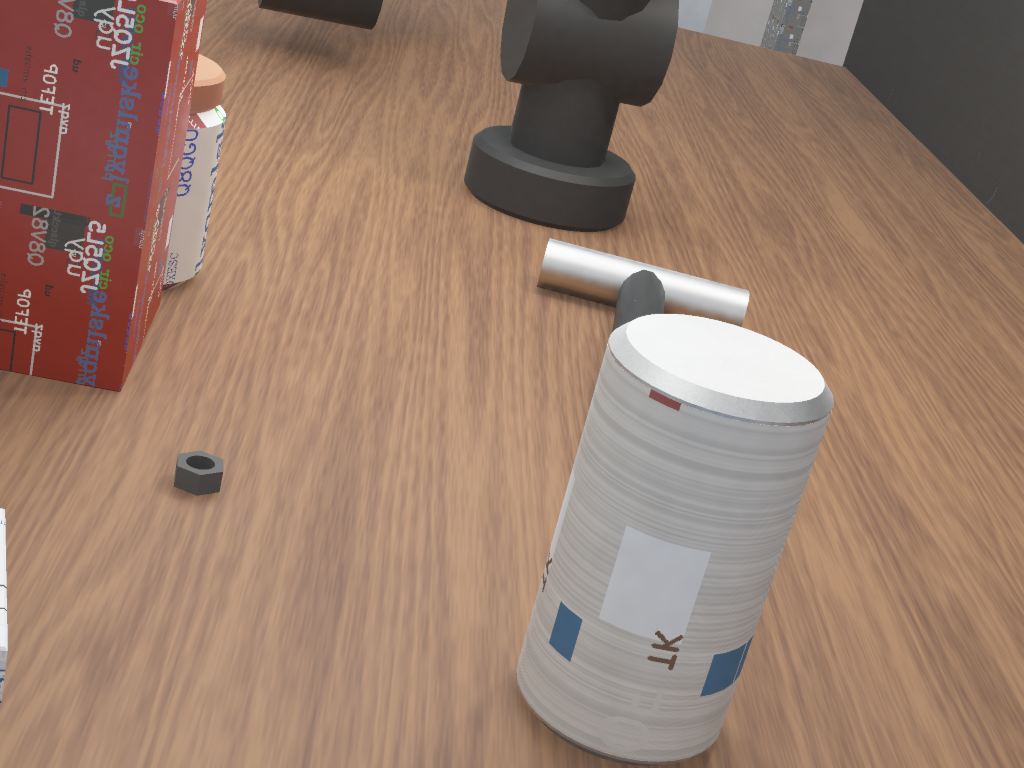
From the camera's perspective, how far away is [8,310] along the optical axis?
0.584 meters

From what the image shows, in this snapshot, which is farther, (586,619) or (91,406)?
(91,406)

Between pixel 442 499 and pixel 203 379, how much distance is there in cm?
11.9

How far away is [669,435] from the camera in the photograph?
0.414 meters

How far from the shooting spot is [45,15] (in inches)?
21.28

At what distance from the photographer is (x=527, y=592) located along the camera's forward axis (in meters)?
0.535

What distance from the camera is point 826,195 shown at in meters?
1.178

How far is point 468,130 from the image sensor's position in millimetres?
1102

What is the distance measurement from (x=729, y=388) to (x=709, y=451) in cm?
1.8

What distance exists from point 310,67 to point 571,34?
1.087 feet

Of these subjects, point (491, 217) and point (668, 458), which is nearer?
point (668, 458)

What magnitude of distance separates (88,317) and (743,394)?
0.933ft

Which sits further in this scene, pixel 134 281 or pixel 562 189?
pixel 562 189

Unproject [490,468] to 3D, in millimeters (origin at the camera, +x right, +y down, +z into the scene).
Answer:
(-9, 34, 616)

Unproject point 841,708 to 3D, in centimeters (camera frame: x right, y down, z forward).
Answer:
(11.0, 10.8, 51.4)

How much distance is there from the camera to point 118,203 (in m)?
0.569

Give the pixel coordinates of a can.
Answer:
[669,536]

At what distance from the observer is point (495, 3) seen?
1617 mm
